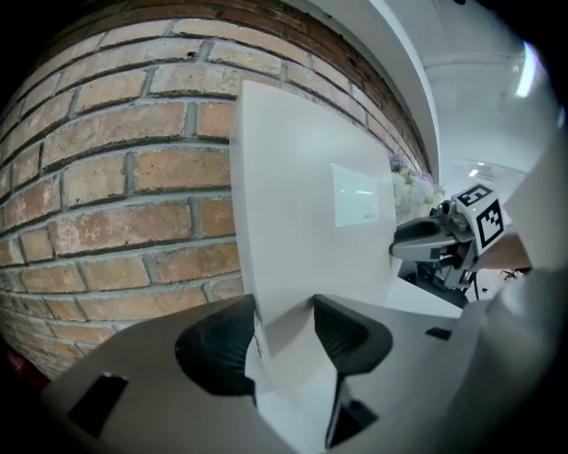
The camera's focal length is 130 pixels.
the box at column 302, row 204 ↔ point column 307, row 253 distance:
3.7 cm
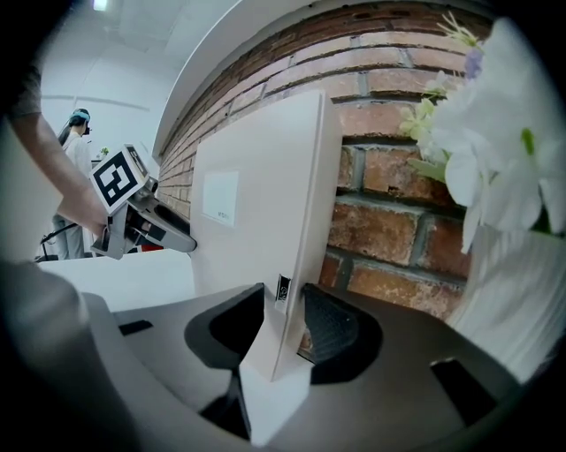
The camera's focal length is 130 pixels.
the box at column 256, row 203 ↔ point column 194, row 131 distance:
60.3 cm
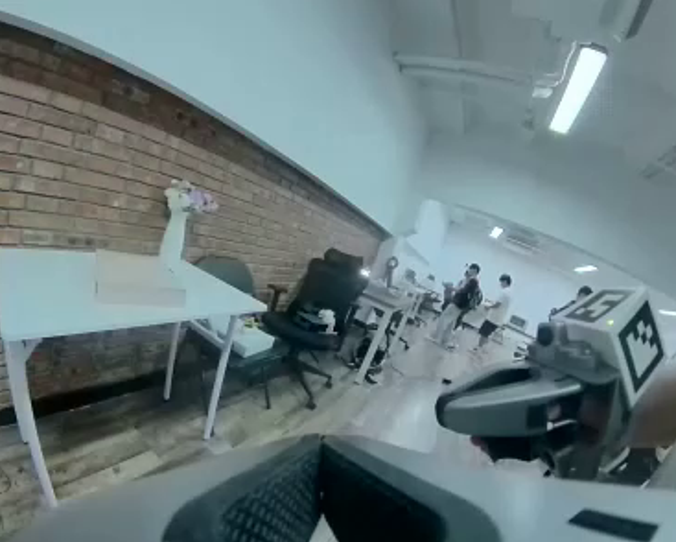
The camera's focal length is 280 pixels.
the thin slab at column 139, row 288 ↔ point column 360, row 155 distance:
206.5 cm
